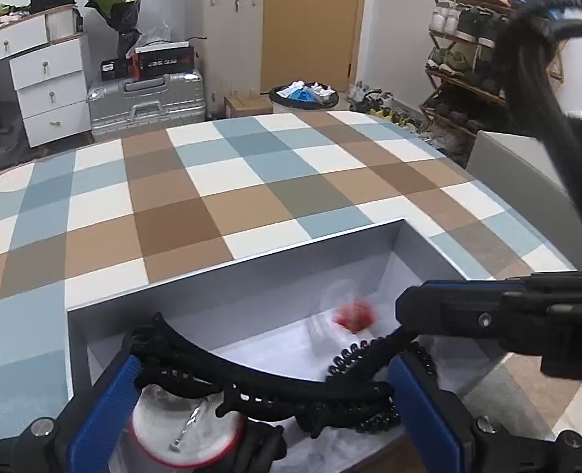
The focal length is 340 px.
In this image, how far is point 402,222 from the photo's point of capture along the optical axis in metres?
0.19

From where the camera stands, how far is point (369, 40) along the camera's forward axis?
2055mm

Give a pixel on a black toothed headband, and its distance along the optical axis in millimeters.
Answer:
(265, 381), 101 millimeters

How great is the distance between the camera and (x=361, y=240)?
0.585 feet

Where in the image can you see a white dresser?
(47, 81)

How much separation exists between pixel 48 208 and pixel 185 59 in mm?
1107

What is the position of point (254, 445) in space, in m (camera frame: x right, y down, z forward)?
(-0.011, 0.070, 0.097)

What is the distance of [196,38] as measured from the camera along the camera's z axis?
1.29 m

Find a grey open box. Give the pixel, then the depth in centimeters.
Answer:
[243,272], 15.0 centimeters

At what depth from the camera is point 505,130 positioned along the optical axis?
4.017 ft

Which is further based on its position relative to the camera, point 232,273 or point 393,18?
point 393,18

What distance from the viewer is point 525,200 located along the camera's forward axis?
1.225ft

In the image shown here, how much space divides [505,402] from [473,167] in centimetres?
38.8

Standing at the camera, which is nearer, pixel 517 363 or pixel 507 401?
pixel 507 401

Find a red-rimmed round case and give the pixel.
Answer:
(183, 436)

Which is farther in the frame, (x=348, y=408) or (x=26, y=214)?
(x=26, y=214)

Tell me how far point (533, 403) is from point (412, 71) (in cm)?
210.2

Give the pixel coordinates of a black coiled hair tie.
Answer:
[360, 359]

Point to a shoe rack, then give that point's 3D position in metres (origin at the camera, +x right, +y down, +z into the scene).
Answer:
(467, 59), at (0.834, -0.843, 1.262)

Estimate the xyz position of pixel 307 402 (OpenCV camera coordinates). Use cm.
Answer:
(0.6, 5.4, 10.1)

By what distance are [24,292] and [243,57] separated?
58.38 inches

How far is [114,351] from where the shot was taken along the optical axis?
5.24 inches

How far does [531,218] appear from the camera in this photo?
0.37 m
